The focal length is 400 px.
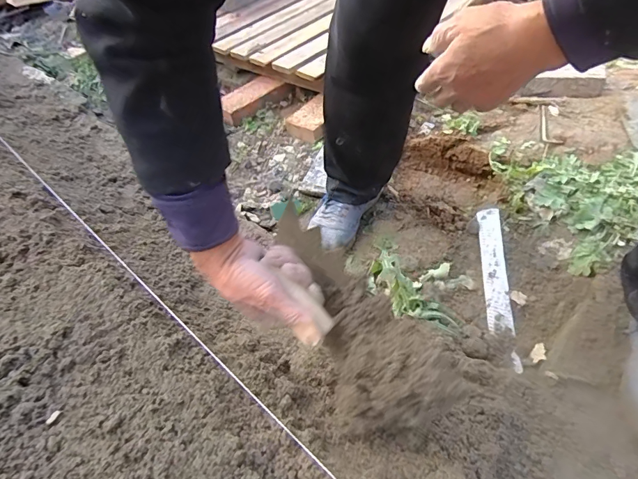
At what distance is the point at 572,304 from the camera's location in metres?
0.69

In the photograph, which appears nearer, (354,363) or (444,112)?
(354,363)

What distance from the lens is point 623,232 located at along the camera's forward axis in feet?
2.37

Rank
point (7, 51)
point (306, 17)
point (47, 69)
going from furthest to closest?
point (7, 51) → point (47, 69) → point (306, 17)

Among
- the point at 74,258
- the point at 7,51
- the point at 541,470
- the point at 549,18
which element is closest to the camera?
the point at 549,18

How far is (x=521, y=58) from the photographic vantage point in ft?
1.15

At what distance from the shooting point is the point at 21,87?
1.36 meters

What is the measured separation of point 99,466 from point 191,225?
0.849 feet

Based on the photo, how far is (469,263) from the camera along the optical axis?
0.79 m

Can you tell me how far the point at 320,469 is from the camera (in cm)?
37.7

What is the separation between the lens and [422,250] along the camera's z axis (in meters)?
0.80

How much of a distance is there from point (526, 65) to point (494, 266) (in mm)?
472

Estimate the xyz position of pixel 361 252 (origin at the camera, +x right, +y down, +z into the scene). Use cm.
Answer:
(8.8, 2.6, 81.8)

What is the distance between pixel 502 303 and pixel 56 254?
29.06 inches

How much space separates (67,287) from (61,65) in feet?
4.79

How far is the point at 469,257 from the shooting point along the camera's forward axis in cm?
79.7

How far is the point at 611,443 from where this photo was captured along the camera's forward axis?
49.8cm

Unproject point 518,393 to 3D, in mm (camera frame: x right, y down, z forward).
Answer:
(276, 213, 554)

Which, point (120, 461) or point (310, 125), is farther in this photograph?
point (310, 125)

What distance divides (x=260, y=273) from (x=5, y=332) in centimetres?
37.5

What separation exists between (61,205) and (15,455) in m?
0.46

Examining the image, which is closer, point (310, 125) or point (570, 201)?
point (570, 201)

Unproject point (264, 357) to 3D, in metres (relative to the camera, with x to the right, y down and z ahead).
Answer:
(-0.071, 0.153, 0.520)
